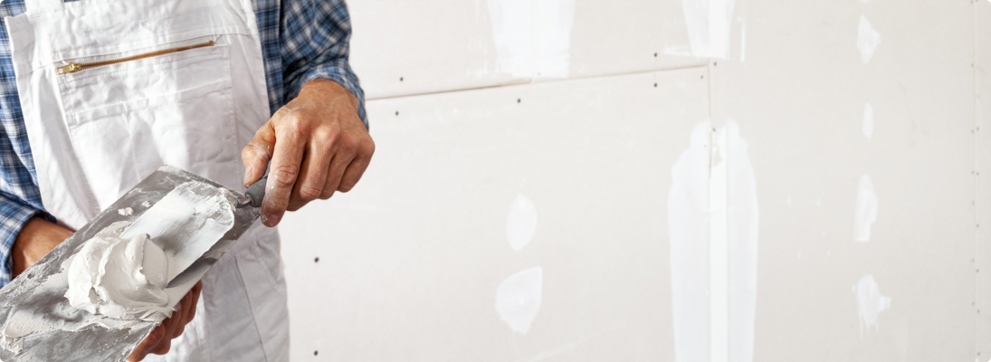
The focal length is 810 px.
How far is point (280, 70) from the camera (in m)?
0.948
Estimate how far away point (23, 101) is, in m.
0.787
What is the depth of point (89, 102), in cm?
81.8
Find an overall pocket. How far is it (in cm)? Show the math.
Position in the image: (153, 119)
Edges: (70, 133), (232, 105)
Size in pixels = √((232 - 70)² + (133 - 105)²) = 164 px
Physical size ≈ 17.4 cm
Distance = focal length · physical size / size in pixels = 810 · 17.4 / 164 = 85.9 cm
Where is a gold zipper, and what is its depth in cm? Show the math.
Position in the image: (127, 59)
Edges: (58, 69), (212, 42)
Size in pixels = √((212 - 58)² + (69 - 42)²) = 156 px
Physical size ≈ 15.7 cm
Distance = focal length · physical size / size in pixels = 810 · 15.7 / 156 = 81.5 cm
